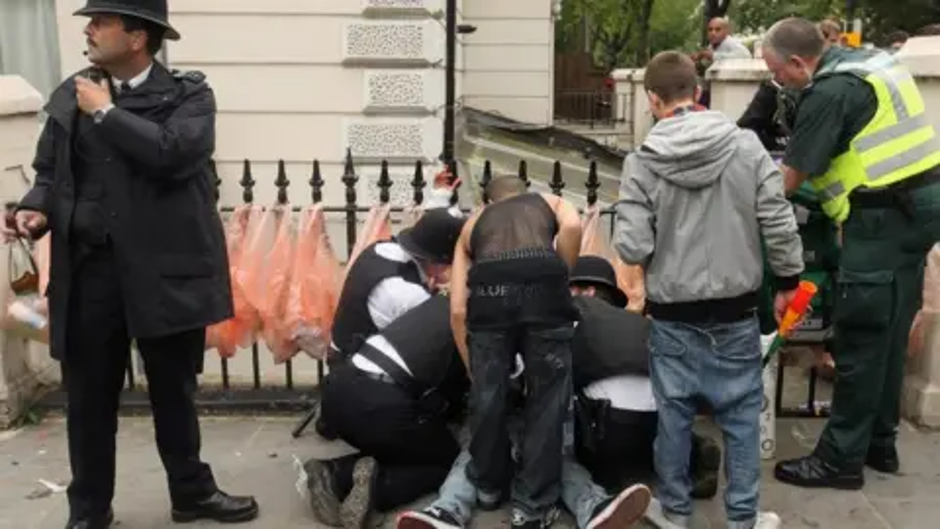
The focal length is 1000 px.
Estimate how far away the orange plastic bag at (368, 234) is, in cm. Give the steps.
Endpoints: (377, 204), (347, 273)
True size ≈ 39.6 cm
Apparent size = √((377 - 347)² + (273 - 204)²) = 75 px
Depth = focal length × true size / apparent size = 1000 × 39.6 / 75 = 528.0 cm
